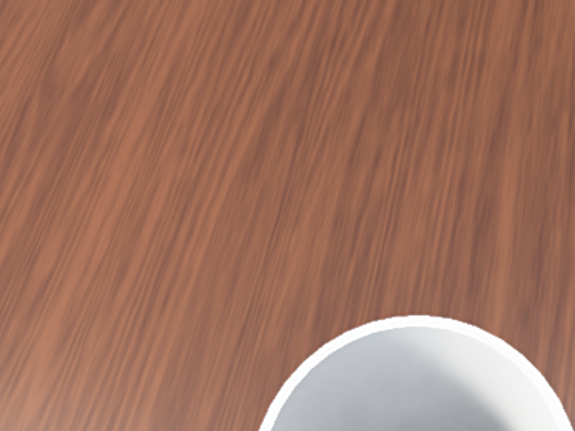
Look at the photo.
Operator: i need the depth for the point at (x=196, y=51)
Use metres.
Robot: 0.473 m.
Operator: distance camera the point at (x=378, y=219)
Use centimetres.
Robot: Maybe 37.4 cm.
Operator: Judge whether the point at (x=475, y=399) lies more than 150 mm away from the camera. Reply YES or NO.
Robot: YES
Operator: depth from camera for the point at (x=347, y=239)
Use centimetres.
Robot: I'd estimate 37.4 cm.
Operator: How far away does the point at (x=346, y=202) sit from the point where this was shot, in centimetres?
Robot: 38.5 cm.
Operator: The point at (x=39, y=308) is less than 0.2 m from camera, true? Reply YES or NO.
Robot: NO
